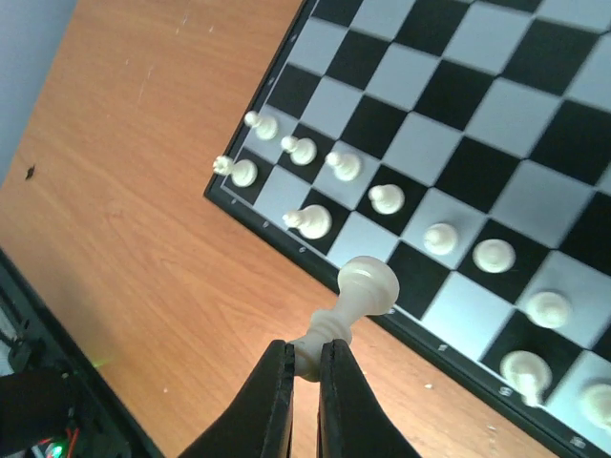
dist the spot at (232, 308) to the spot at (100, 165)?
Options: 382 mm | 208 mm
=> 208 mm
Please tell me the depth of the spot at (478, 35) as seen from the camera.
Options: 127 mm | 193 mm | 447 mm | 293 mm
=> 193 mm
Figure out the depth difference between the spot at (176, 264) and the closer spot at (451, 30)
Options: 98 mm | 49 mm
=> 98 mm
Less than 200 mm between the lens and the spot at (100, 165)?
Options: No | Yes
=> No
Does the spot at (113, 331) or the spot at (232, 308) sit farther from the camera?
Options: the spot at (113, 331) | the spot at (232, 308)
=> the spot at (113, 331)
